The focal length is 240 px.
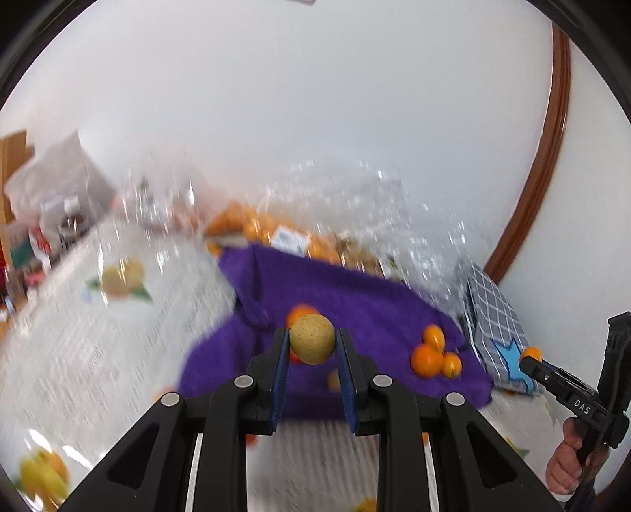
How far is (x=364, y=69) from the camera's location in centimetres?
33.8

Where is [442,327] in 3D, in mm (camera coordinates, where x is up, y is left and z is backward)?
(-86, -206, -335)

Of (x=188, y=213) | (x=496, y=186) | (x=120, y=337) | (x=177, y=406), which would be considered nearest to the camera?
(x=177, y=406)

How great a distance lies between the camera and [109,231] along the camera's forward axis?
0.676 feet

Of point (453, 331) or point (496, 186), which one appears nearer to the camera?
point (453, 331)

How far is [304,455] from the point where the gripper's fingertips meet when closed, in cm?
11.0

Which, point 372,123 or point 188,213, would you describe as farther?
point 372,123

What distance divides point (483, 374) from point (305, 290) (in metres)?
0.273

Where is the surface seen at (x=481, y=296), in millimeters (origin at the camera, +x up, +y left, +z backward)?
(-52, -363, -424)

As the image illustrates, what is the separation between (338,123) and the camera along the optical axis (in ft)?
1.301

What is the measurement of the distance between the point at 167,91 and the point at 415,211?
52.7cm

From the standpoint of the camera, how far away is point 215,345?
166 millimetres

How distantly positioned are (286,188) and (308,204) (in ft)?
0.148

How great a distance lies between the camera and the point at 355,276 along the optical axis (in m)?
0.349

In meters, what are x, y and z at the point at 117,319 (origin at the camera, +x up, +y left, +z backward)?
(-0.045, 0.187, -0.175)

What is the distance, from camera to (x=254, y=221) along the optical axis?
0.385 m

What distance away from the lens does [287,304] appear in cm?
28.3

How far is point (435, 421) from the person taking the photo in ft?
0.220

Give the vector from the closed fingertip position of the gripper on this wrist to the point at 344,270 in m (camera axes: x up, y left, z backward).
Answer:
(0.037, -0.047, -0.214)

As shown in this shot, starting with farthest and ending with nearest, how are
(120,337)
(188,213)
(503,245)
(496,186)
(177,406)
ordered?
(503,245) → (496,186) → (188,213) → (120,337) → (177,406)

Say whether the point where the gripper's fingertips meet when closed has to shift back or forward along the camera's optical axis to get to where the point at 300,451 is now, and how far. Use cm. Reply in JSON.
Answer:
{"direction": "forward", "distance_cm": 2.1}

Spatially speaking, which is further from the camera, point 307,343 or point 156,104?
point 156,104

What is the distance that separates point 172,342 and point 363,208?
0.368 m

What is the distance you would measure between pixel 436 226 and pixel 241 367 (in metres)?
0.359

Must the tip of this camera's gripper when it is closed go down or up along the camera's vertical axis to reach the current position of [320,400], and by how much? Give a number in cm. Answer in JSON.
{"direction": "down", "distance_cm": 6.2}

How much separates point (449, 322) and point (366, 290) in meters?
0.147

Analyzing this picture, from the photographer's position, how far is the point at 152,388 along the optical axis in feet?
0.471
